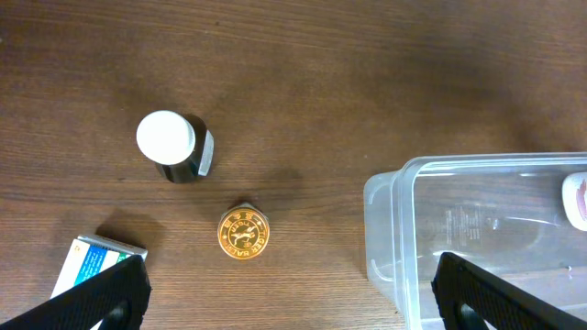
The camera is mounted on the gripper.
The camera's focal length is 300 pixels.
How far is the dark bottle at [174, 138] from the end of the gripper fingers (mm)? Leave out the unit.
110
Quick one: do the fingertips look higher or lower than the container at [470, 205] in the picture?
lower
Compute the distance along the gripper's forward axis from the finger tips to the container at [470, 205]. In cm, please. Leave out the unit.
19.8
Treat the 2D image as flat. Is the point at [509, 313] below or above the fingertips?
below
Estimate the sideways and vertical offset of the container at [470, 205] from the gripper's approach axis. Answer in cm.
19.1 to the right / 10.8 down
